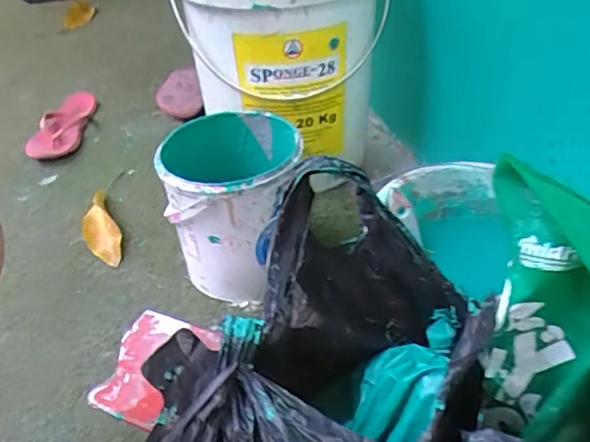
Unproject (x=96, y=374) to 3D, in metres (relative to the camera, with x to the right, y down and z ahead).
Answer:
(-0.240, 0.185, 0.690)

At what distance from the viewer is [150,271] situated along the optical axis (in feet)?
2.688

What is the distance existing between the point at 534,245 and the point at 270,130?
456 millimetres

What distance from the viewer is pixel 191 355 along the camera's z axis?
1.411ft

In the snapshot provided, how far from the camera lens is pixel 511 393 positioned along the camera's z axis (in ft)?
1.503

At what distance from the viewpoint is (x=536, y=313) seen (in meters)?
0.406

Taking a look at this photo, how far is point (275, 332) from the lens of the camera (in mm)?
459

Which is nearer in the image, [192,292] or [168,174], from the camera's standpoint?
[168,174]

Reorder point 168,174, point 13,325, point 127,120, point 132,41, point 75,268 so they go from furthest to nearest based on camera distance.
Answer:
point 132,41 > point 127,120 > point 75,268 > point 13,325 > point 168,174

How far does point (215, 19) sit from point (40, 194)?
0.474 m

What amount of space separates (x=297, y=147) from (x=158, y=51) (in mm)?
749

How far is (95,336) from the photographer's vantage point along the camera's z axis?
74.2 cm

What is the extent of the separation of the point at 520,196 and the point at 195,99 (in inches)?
31.76

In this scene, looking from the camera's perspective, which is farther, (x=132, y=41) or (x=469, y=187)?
(x=132, y=41)

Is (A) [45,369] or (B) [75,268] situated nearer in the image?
(A) [45,369]

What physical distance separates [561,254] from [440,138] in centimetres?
78.9

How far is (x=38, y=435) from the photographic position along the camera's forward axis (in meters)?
0.642

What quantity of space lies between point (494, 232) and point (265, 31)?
400 mm

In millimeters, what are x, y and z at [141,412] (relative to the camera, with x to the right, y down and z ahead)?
(-173, 215, 641)

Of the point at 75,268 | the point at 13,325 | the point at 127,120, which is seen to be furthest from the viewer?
the point at 127,120

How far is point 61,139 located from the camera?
3.572ft

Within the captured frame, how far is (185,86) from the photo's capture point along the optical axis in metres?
1.184

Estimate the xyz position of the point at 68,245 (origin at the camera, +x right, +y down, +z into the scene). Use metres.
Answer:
(-0.350, 0.038, 0.883)
